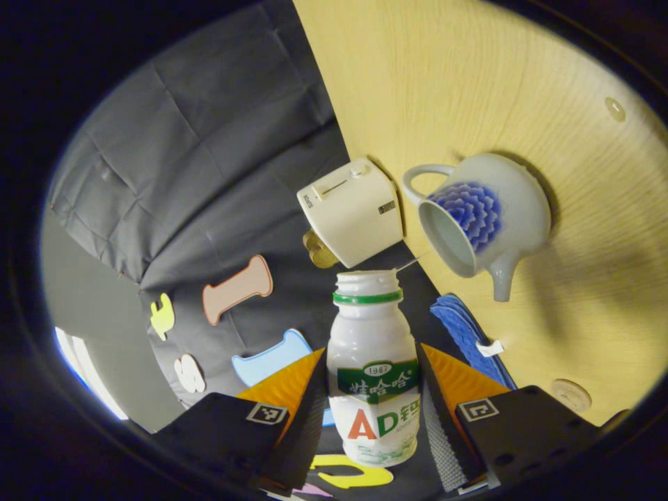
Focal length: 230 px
(1) From the camera, how far is point (236,316)?
[1] 0.421m
[2] 0.912m
[3] 0.620m
[4] 1.342m
Solution: 3
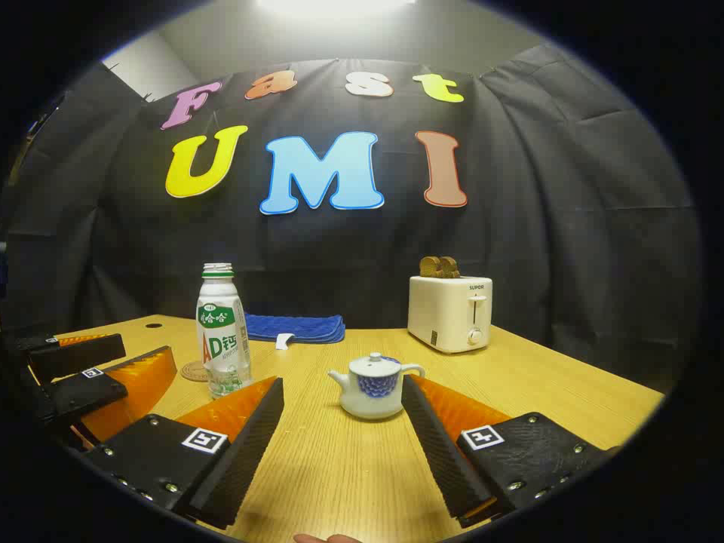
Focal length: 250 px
(2) From the camera, how far is point (472,360)?
[1] 0.835m
[2] 0.389m
Solution: 2
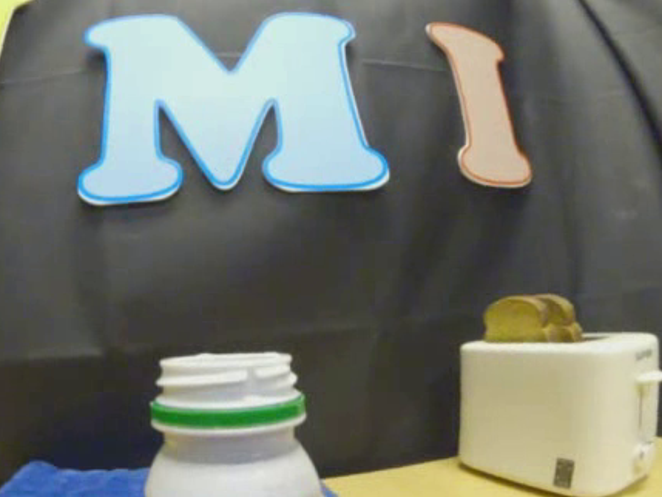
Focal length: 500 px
(3) From the camera, how far is point (378,47)?
[1] 1.209m
[2] 0.675m
Solution: 2
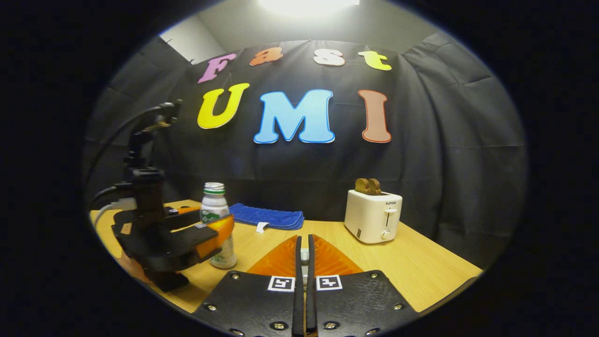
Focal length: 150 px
(4) From the camera, how far is point (286,157)?
[1] 0.636m
[2] 1.391m
Solution: 1
